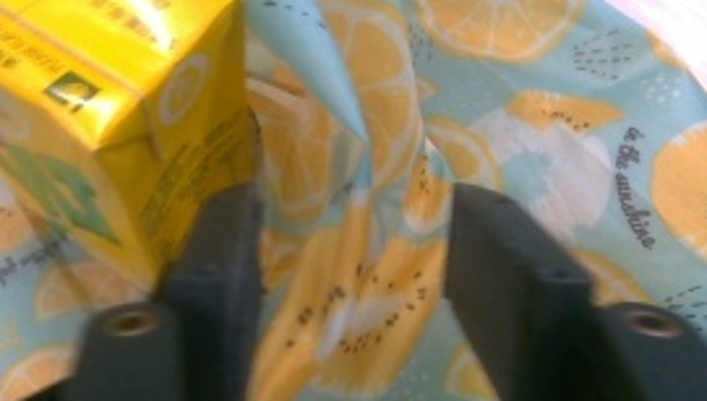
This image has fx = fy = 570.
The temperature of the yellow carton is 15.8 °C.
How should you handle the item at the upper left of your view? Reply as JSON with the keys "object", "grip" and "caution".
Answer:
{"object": "yellow carton", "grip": "hold it gently by two opposite sides", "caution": "avoid squeezing hard, as it could be crushed or leak"}
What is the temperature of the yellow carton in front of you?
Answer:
The yellow carton is at 15.8 °C.
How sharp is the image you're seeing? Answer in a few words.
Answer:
Rather soft and blurry.
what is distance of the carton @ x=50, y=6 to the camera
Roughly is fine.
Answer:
95 millimetres
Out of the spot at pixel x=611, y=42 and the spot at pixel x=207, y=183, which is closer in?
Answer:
the spot at pixel x=207, y=183
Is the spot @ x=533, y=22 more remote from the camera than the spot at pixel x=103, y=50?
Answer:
yes
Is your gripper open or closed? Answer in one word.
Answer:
Open
